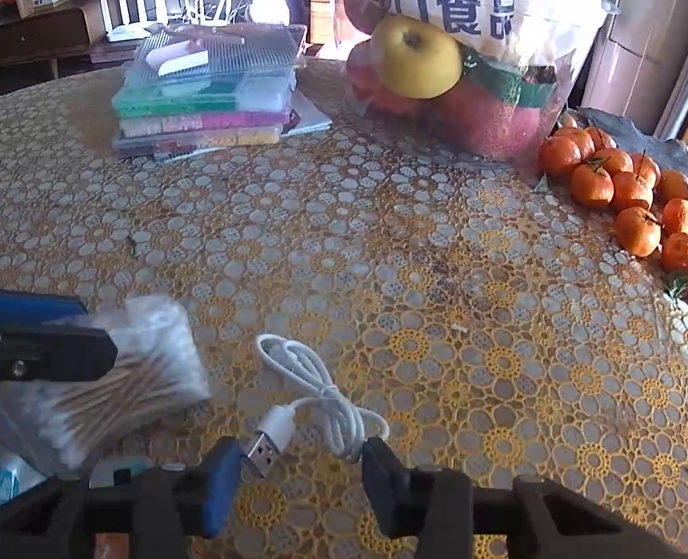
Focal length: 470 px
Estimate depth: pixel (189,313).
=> Its depth is about 23.1cm.
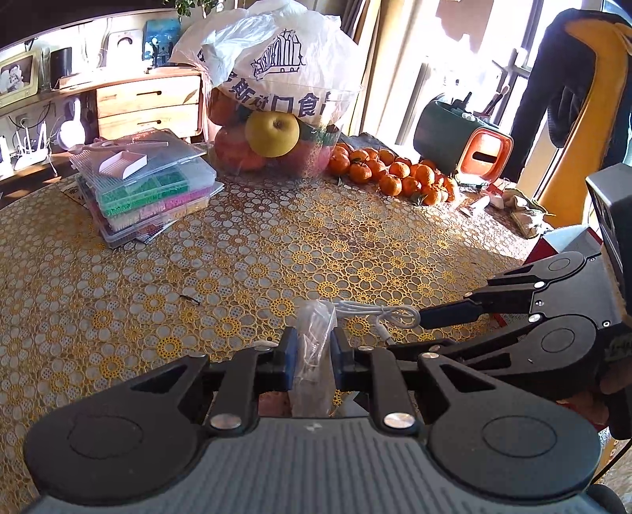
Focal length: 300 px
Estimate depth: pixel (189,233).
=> Its depth is about 28.9cm.
